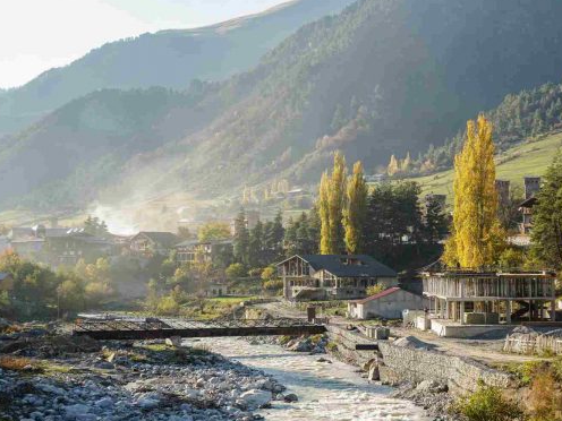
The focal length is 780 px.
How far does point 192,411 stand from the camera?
37.8 meters

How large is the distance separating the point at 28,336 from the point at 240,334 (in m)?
17.7

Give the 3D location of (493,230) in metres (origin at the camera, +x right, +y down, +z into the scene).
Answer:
(20.23, 1.89, 74.14)

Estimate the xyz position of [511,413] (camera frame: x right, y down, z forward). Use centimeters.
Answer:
(981, 865, 3294)

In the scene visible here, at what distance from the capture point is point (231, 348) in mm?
73766

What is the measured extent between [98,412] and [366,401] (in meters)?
14.6

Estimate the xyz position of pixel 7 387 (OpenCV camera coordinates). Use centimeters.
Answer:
(-1270, 824, 3660)

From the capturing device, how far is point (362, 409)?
3988 cm

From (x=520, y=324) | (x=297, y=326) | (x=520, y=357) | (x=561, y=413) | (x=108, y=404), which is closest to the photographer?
(x=561, y=413)

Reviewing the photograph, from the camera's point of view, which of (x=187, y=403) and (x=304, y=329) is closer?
(x=187, y=403)

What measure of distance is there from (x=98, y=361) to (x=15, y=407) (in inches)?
788

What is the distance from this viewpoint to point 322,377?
171ft

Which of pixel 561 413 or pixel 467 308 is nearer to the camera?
pixel 561 413

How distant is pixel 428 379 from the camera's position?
4452 cm

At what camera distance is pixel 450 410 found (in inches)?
1470

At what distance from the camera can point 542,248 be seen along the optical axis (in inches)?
2695

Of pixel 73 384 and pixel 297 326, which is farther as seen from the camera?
pixel 297 326

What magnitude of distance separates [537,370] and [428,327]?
2959 centimetres

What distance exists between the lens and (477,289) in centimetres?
6141

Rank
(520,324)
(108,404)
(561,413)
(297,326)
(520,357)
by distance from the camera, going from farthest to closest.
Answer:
(297,326) → (520,324) → (520,357) → (108,404) → (561,413)

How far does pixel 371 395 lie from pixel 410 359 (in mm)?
4952

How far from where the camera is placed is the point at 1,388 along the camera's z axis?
3623 centimetres

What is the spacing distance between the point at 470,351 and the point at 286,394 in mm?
12369
